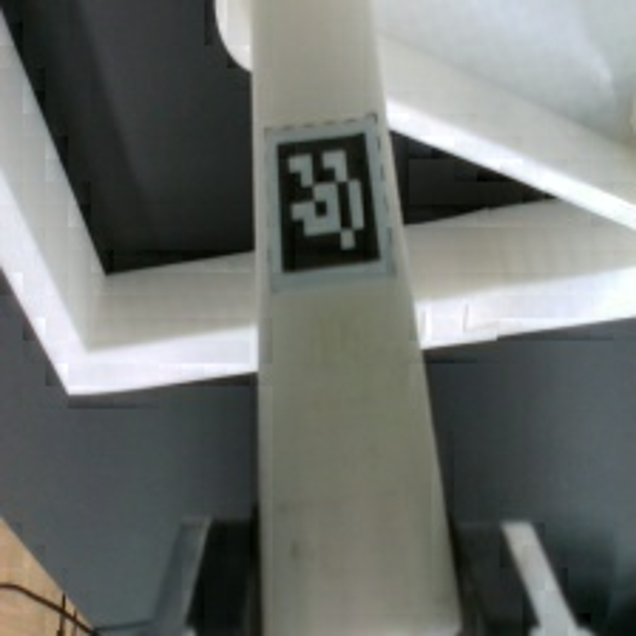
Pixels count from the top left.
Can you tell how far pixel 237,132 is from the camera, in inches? The camera is 8.1in from pixel 237,132.
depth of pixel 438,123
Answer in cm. Depth: 16.8cm.
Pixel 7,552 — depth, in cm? About 196.0cm from the camera.
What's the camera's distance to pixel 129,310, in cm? Roughly 23.3cm from the viewpoint.
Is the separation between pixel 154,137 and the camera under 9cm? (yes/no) No
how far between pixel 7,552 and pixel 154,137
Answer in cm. Straight line: 227.5cm.
